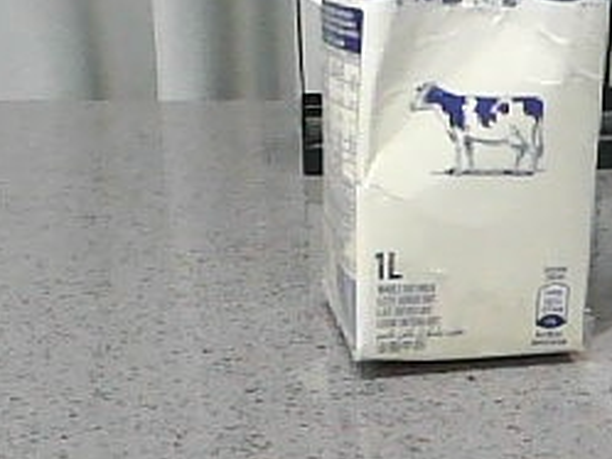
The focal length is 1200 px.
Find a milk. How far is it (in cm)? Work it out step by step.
Location: (465, 13)
Opposite edges: (325, 88), (600, 88)
Apparent size = 600 - 325 = 275 px
Actual size: about 7.9 cm
Depth = focal length * actual size / apparent size = 1200 * 7.9 / 275 = 34.5 cm
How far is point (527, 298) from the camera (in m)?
0.363
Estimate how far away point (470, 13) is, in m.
0.331
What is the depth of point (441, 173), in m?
0.343
